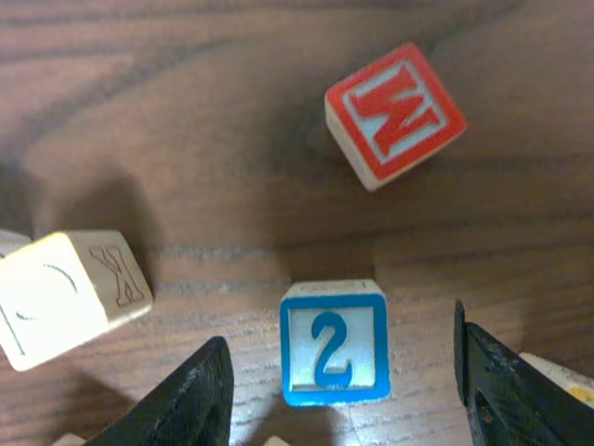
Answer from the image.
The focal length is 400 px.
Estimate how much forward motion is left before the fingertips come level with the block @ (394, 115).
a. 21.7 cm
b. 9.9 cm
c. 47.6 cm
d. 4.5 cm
d
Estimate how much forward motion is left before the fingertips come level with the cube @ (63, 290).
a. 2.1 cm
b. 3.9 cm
a
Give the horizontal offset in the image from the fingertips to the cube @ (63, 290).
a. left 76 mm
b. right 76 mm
a
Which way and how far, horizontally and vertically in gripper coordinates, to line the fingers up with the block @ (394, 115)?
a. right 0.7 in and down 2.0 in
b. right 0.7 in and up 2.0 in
b
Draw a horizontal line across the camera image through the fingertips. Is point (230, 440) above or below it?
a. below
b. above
a
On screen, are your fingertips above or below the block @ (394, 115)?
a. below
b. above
a
